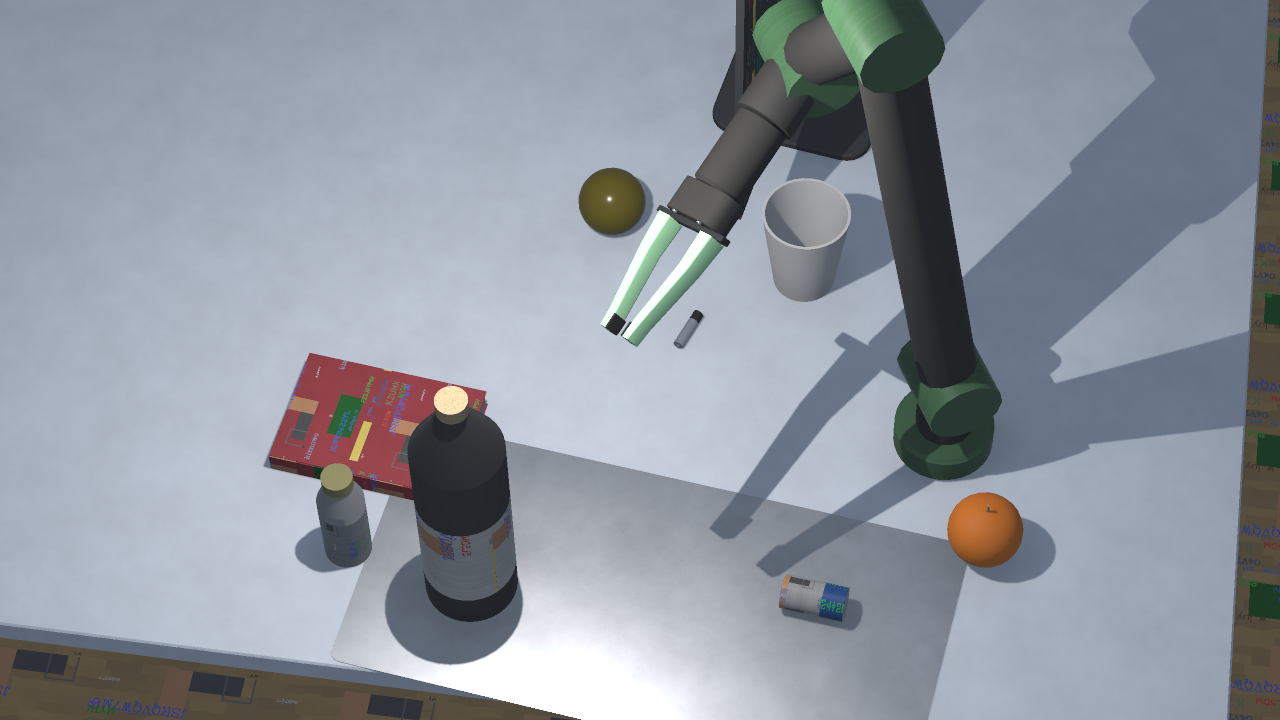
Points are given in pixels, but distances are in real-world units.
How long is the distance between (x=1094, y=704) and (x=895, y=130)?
63.7 centimetres

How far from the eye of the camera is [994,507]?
10.019 ft

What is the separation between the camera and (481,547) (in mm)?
2963

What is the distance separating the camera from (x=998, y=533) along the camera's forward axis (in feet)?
9.986

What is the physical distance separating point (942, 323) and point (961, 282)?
0.043 meters

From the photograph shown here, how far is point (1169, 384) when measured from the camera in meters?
3.209

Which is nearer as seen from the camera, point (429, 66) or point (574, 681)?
point (574, 681)

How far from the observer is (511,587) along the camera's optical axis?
3.063 metres

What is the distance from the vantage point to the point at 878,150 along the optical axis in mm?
2729

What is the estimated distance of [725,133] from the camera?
2832 millimetres

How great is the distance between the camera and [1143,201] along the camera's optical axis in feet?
10.950

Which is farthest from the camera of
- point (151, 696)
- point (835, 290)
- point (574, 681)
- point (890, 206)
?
point (151, 696)

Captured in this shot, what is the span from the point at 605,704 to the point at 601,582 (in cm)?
13.1

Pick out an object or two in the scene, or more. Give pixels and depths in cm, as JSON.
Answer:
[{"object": "cup", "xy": [805, 236], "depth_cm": 328.4}, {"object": "book", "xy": [357, 422], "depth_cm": 317.1}]

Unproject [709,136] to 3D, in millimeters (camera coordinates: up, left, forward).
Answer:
(233, -73, 3394)

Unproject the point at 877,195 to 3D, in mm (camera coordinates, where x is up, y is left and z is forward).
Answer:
(169, -245, 3347)

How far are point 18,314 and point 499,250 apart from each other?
490mm

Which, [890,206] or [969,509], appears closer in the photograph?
[890,206]
